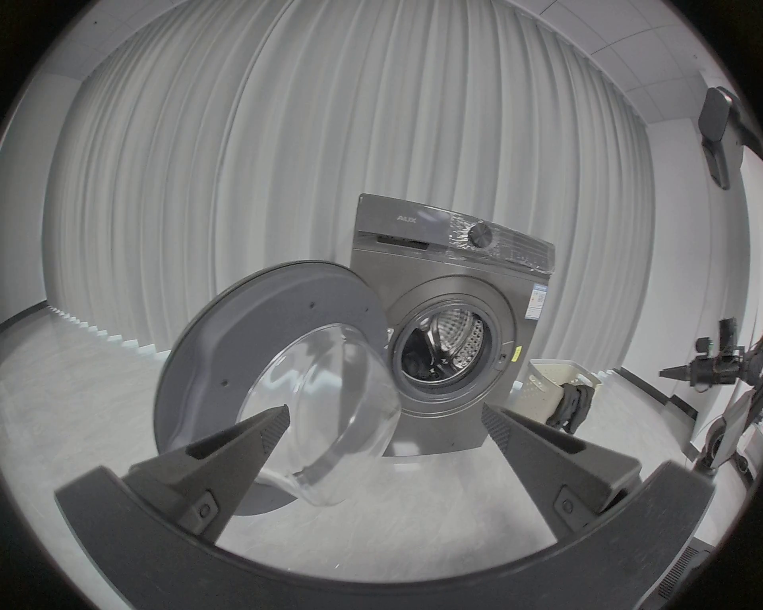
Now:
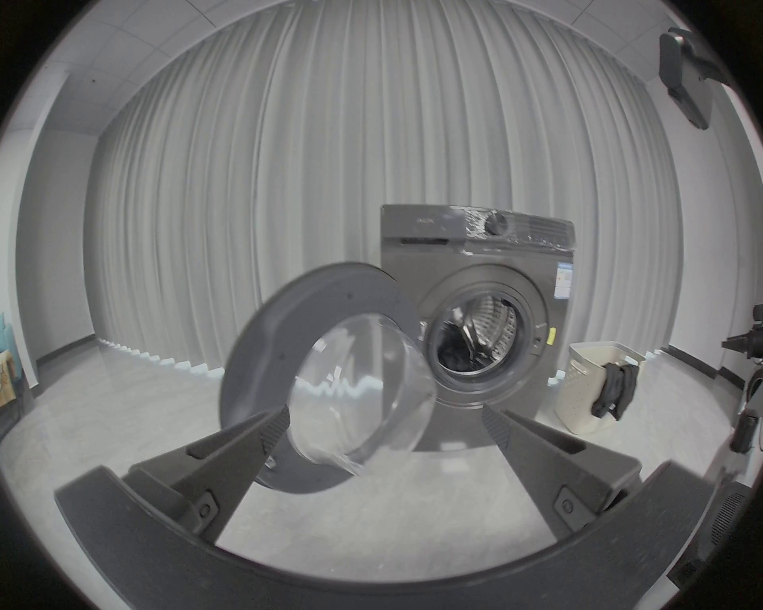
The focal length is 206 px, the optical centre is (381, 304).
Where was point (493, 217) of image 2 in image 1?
[479, 228]
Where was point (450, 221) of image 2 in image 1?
[434, 224]
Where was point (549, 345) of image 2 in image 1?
[513, 362]
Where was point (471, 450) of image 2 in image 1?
[426, 457]
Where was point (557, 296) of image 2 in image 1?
[528, 316]
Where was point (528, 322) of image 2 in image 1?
[496, 338]
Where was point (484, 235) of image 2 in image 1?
[467, 245]
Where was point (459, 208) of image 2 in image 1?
[444, 212]
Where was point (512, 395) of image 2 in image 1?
[470, 407]
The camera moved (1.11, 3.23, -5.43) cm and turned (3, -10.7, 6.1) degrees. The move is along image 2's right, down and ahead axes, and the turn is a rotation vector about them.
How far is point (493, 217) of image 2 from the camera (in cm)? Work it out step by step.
In image 1: (479, 228)
Lens distortion: too large to triangulate
Estimated depth ≈ 46.6 cm
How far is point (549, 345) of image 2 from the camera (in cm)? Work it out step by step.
In image 1: (513, 362)
Lens distortion: too large to triangulate
Estimated depth ≈ 54.9 cm
